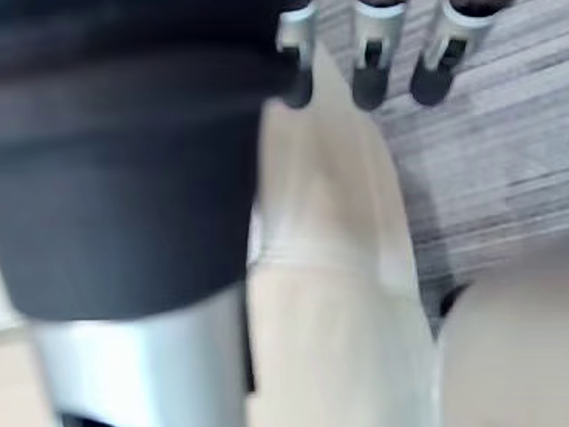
The camera's distance to the point at (25, 274) comes out to 0.061 meters.
The estimated distance from the point at (25, 274) to the point at (122, 268) is 0.014 meters.
From the lens, the point at (25, 285) is about 0.062 meters away.
The point at (438, 59) lies at roughly 0.155 meters from the camera.
The camera is separated from the point at (119, 40) by 0.046 meters.
